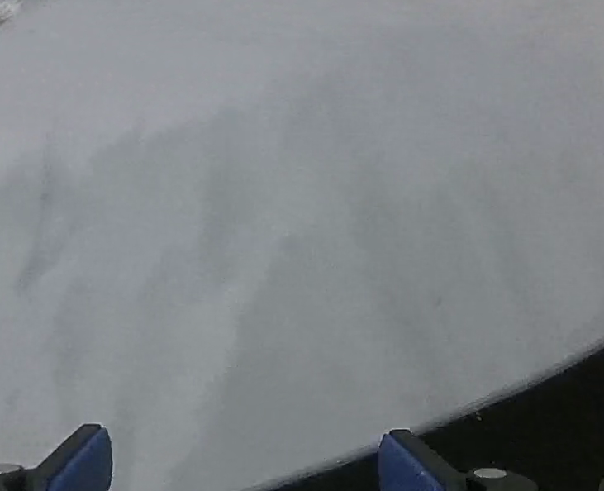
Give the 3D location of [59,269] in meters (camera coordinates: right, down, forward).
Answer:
(-0.116, 0.010, 0.278)

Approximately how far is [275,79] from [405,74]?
0.281 ft

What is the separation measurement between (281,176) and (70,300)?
0.381 ft

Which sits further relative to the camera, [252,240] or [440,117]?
[440,117]

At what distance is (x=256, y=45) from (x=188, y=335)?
0.963ft

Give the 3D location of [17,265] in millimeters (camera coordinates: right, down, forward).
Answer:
(-144, 9, 289)

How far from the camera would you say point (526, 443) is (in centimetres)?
15.7

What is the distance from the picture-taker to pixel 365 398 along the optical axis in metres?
0.189

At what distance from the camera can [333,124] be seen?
330mm

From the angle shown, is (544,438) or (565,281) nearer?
(544,438)

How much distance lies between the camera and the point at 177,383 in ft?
0.682

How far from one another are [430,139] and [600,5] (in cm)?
25.0

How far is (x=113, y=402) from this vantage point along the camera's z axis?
20.6cm

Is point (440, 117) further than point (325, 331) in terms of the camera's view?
Yes

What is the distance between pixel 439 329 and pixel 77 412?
131 millimetres

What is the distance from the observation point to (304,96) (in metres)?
0.365

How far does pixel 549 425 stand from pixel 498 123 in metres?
0.183

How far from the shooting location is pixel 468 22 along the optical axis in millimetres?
414

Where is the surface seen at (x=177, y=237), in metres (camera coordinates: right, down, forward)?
(-0.057, -0.004, 0.277)

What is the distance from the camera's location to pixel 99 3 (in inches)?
27.52

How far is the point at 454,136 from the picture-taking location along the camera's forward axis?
29.7cm

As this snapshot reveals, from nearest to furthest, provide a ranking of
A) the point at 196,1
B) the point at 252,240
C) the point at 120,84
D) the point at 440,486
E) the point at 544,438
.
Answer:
the point at 440,486 → the point at 544,438 → the point at 252,240 → the point at 120,84 → the point at 196,1

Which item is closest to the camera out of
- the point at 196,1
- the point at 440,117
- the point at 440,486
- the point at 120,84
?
the point at 440,486
